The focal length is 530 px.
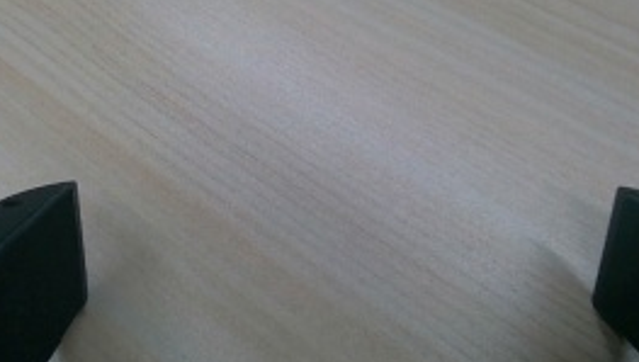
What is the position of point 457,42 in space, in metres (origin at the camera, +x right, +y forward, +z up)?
(0.032, 0.122, 0.032)

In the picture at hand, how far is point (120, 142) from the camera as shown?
0.105 m

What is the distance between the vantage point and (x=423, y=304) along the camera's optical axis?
95 millimetres

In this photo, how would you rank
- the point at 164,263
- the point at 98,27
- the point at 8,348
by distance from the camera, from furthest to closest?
the point at 98,27 → the point at 164,263 → the point at 8,348

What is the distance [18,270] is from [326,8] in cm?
8.9

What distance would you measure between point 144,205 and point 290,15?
5.6 cm

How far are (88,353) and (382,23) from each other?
0.303ft

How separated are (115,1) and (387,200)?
8.0 cm

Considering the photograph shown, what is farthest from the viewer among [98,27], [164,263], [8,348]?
[98,27]

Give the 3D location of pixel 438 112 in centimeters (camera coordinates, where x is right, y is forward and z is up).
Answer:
(2.5, 11.3, 1.4)

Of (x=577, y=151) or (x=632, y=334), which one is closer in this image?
(x=632, y=334)

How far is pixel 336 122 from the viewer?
11.1cm

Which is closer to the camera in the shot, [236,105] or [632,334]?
[632,334]

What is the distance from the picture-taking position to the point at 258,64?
116mm

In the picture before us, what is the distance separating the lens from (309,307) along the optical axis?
94 millimetres

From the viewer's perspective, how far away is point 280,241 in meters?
0.098

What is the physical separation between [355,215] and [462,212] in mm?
21

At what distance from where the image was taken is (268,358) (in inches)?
3.53

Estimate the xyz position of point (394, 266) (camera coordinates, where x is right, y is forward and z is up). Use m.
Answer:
(0.014, 0.098, -0.015)

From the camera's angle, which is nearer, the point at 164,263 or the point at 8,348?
the point at 8,348

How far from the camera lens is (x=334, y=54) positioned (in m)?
0.118

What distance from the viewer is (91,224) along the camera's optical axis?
0.098 m
